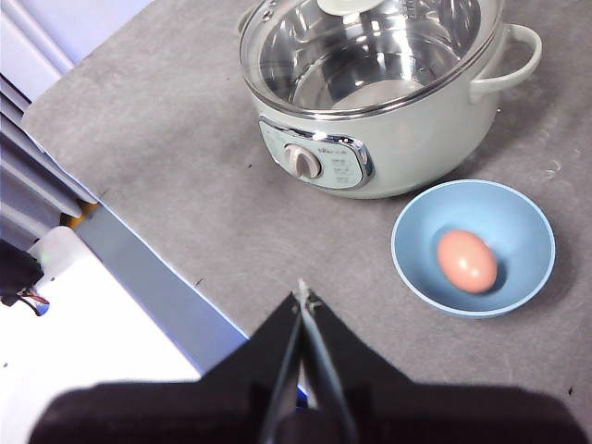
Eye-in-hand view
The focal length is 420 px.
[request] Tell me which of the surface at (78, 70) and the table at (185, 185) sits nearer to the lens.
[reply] table at (185, 185)
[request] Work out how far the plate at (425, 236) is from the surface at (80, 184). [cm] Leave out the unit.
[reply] 48.5
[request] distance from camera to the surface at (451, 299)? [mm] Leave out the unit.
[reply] 346
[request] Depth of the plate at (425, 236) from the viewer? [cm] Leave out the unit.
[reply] 37.8
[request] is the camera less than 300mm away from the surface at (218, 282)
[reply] Nope.
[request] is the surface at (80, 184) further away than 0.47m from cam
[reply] Yep.
